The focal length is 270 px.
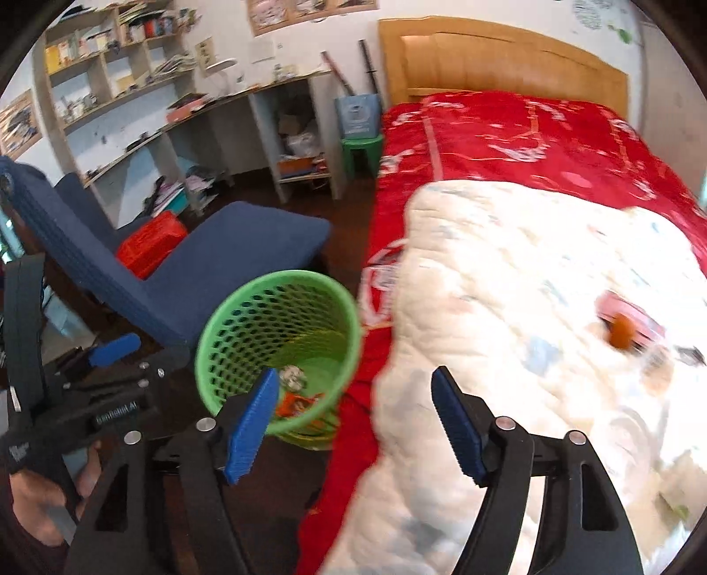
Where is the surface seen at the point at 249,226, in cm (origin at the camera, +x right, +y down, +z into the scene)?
(-25.7, -18.5, 62.6)

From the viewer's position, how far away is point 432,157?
1.931ft

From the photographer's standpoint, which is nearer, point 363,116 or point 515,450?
point 515,450

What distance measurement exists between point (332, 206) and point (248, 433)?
4.991 ft

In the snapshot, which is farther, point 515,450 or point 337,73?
point 337,73

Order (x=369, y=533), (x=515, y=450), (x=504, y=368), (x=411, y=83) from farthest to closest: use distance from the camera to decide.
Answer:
(x=411, y=83) → (x=504, y=368) → (x=369, y=533) → (x=515, y=450)

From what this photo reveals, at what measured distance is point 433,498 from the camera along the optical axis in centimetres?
15.4

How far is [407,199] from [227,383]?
0.51m

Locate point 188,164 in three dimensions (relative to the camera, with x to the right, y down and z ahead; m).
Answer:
(-1.361, -1.135, 1.751)

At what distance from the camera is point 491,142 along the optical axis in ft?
2.03

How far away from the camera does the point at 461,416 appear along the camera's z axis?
0.263 feet

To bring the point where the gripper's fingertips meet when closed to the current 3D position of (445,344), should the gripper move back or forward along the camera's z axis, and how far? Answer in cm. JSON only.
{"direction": "forward", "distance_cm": 10.5}

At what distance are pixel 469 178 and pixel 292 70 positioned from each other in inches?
63.94

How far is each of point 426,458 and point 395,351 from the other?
0.12 m

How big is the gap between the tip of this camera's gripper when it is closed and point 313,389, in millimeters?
476

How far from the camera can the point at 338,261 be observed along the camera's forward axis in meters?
1.17

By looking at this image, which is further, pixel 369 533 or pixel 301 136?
pixel 301 136

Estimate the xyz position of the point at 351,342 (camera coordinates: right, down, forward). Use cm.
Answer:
(-0.2, 5.4, 35.0)

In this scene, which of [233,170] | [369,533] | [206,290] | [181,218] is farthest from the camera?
[233,170]

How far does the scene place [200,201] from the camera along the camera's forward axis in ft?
5.86

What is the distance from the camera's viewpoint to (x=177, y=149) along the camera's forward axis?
5.167 ft

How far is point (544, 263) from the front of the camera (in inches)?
11.24

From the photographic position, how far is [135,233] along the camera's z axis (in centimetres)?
76.1

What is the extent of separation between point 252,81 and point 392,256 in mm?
1863

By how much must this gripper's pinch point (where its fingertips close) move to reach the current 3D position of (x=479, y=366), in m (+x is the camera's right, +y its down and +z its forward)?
(0.106, 0.019, 0.080)

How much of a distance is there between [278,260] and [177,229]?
0.49 meters

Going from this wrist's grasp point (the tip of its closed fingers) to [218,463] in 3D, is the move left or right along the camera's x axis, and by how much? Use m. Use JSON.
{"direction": "left", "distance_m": 0.039}
